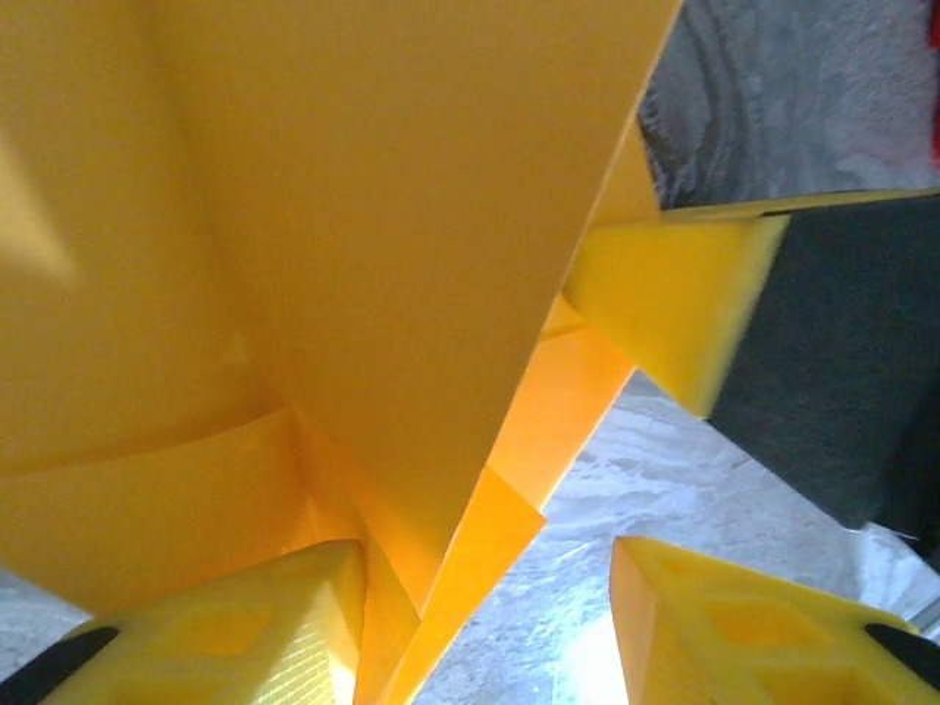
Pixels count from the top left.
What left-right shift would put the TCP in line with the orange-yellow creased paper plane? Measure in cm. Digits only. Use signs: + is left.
+2.6

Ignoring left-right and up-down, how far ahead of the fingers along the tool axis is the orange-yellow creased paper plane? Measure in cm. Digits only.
0.8

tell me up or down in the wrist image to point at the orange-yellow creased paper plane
up

